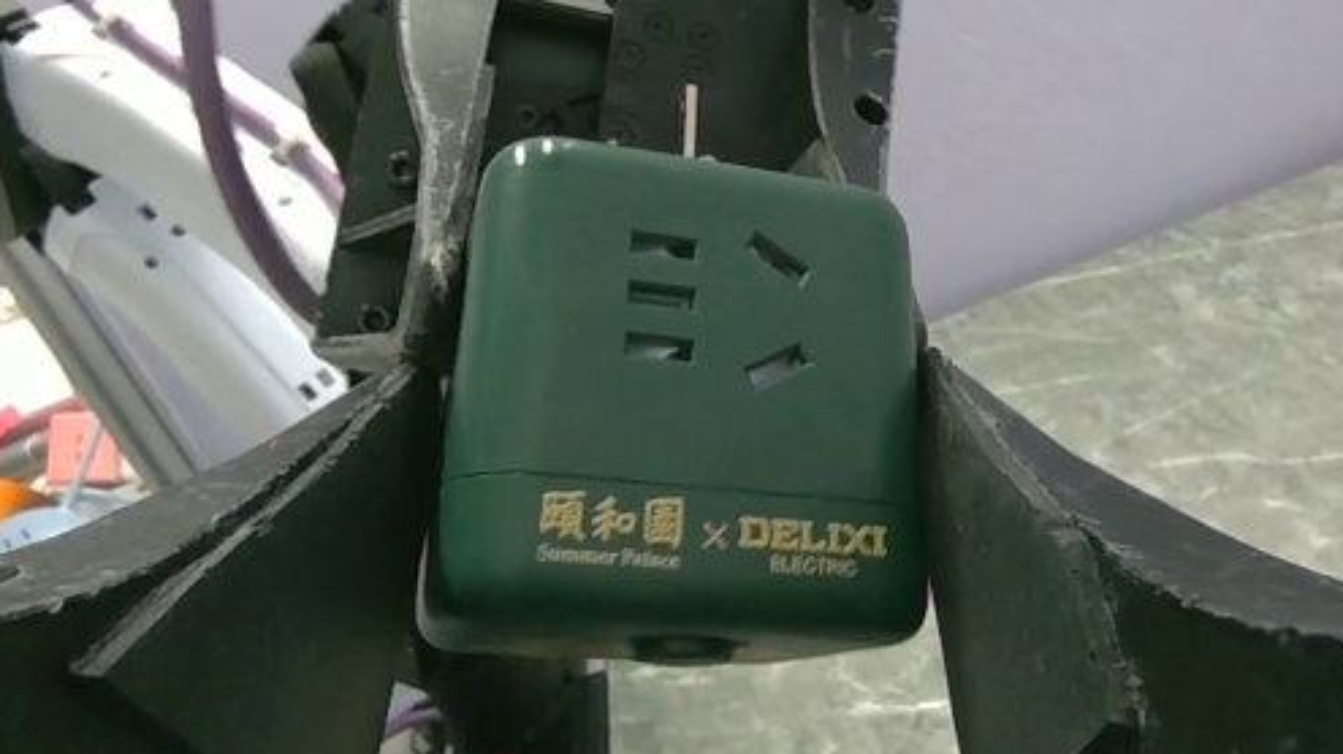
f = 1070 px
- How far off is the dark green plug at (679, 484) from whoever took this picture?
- about 4.5 inches
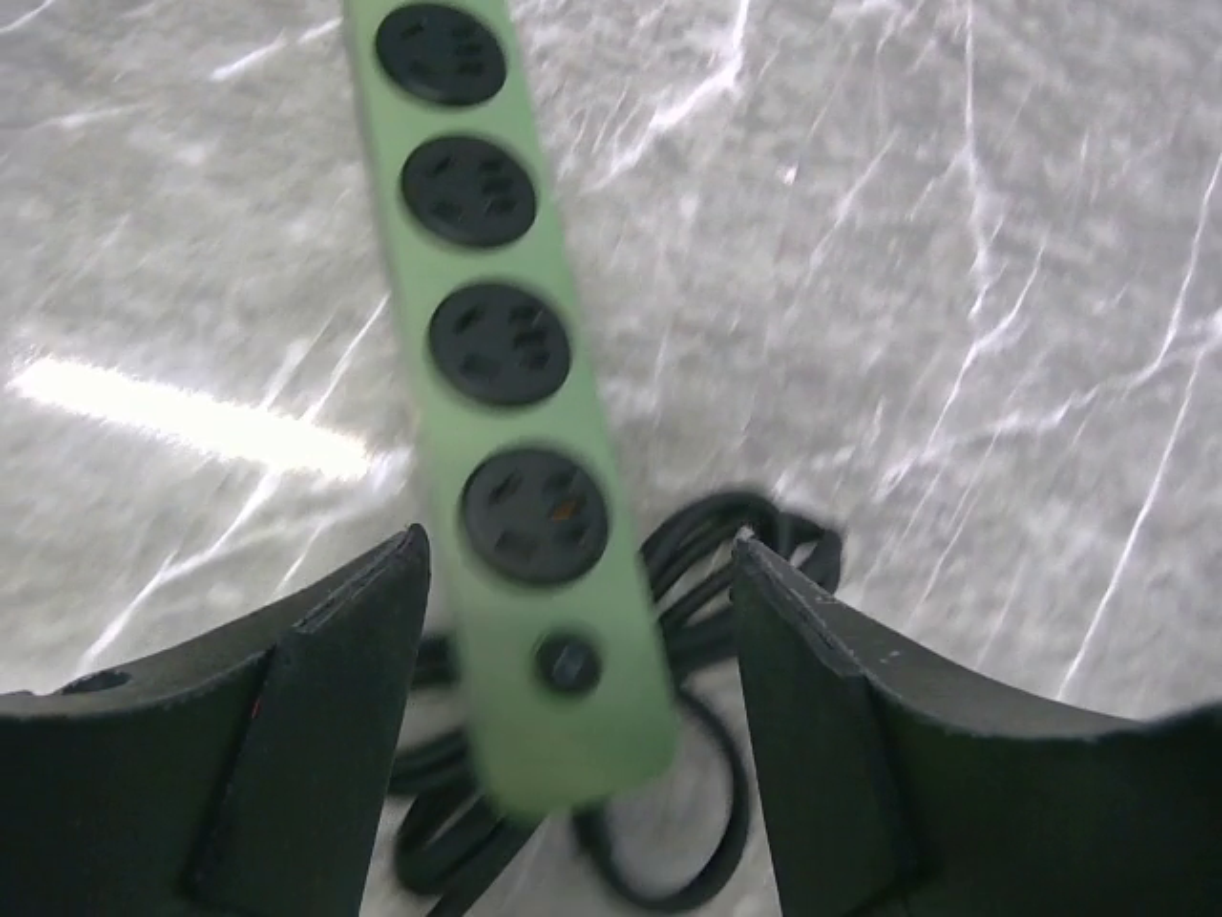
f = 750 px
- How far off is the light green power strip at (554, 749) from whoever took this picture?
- about 6.5 inches
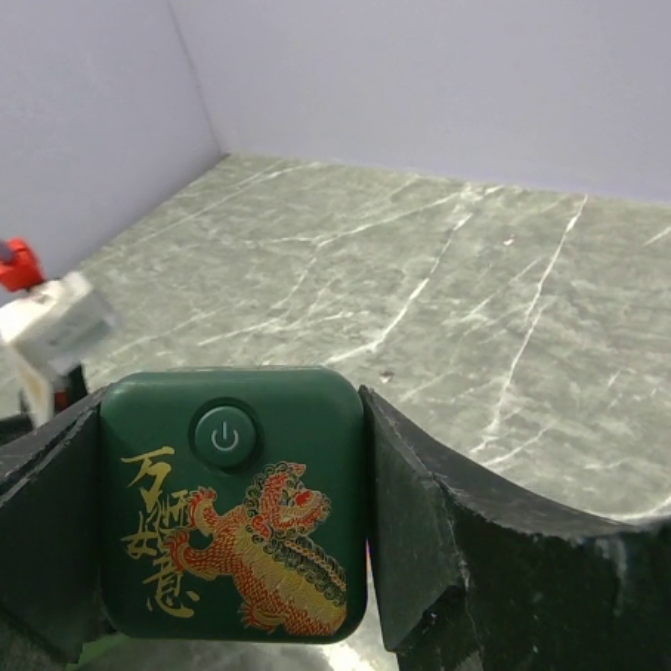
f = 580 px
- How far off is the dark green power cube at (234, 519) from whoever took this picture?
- about 4.6 inches
